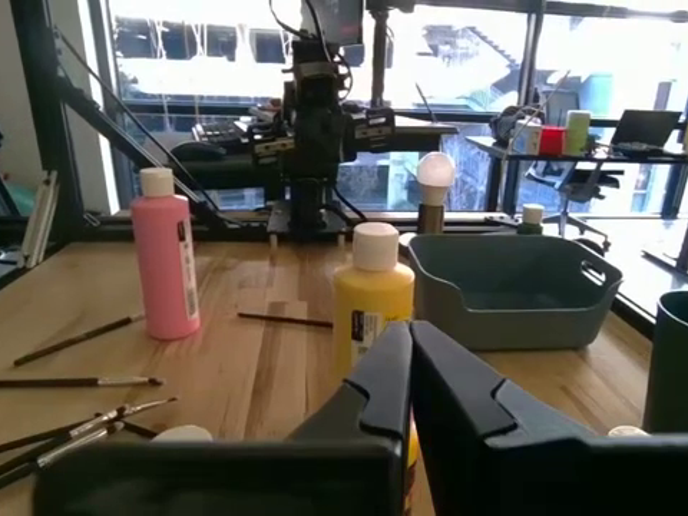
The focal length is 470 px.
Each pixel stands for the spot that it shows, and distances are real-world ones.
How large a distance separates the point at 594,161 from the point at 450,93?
1463 millimetres

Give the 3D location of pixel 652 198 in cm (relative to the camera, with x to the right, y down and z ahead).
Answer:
(243.3, -46.8, 348.4)

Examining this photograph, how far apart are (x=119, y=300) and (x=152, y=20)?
135.00 inches

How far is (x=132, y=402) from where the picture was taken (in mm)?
378

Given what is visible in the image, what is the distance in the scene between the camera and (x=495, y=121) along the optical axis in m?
2.673

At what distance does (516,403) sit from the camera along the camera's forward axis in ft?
0.212

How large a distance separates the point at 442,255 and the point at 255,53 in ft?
10.721

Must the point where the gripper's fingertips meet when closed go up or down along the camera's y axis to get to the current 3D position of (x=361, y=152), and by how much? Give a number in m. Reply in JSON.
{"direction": "up", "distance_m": 0.157}

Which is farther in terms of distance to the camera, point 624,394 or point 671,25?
point 671,25

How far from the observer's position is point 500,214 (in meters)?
0.870

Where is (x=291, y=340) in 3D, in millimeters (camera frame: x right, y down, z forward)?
(-51, 83, 470)

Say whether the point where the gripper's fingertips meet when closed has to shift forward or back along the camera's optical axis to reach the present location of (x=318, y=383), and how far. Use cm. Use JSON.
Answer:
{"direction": "forward", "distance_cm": 29.6}

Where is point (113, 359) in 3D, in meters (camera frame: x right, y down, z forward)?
(-0.208, 0.092, 0.433)

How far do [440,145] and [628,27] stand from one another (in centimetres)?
306.3

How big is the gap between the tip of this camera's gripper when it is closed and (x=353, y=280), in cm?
16.4

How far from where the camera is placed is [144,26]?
3328mm

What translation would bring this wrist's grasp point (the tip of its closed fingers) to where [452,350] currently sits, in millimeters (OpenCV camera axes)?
(3, -1, -23)

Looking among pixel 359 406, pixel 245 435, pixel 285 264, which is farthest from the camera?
pixel 285 264

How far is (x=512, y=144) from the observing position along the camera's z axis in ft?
7.734

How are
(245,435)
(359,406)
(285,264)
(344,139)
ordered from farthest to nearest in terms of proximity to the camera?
(285,264) > (344,139) > (245,435) > (359,406)

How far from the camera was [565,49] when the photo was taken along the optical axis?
3.305 metres

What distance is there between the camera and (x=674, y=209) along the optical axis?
11.484 feet

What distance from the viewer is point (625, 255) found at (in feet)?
10.360

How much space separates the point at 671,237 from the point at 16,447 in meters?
4.003

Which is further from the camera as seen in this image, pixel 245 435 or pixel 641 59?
pixel 641 59

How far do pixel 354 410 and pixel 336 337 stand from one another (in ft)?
0.748
